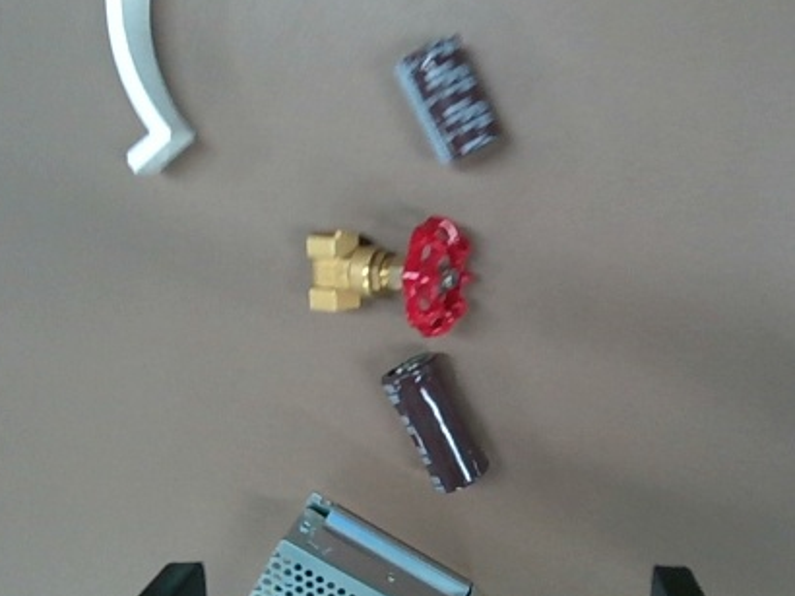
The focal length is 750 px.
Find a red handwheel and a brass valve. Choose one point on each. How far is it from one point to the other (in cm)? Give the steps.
Red handwheel: pixel (437, 274), depth ~ 31.9 cm
Brass valve: pixel (349, 270), depth ~ 33.7 cm
Offset in the image plane ~ 4.0 cm
Depth offset = 33.7 - 31.9 = 1.8 cm
Total distance = sqrt(offset in the image plane**2 + depth offset**2) = sqrt(4.0**2 + 1.8**2) = 4.4 cm
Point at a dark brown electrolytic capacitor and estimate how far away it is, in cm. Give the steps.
Position in the image: (419, 391)
Edges: (407, 360), (468, 483)
Size in pixels = sqrt((468 - 407)**2 + (483 - 360)**2) = 137 px
True size ~ 6.5 cm
Depth = focal length * true size / size in pixels = 750 * 6.5 / 137 = 35.6 cm
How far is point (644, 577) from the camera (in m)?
0.383
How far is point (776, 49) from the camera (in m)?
0.319
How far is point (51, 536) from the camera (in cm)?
41.5
